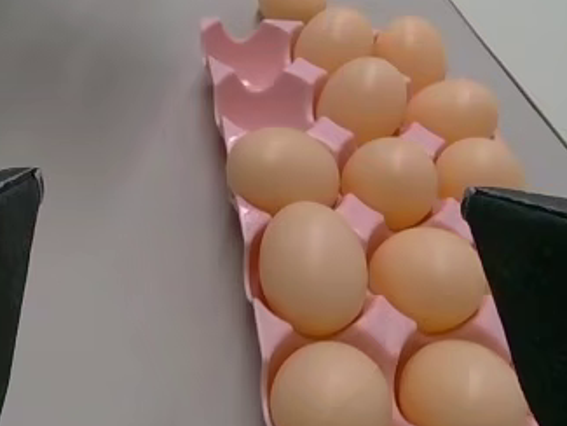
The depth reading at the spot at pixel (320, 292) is 24.1 cm.
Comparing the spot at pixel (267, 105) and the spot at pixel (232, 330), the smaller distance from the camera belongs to the spot at pixel (232, 330).
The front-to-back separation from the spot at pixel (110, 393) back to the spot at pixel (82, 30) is 11.8 cm.
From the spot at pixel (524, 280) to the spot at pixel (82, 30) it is 32.0 cm.
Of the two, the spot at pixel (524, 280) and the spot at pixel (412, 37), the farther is the spot at pixel (412, 37).
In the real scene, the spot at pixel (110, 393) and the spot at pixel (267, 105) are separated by 15.5 cm, point to point.
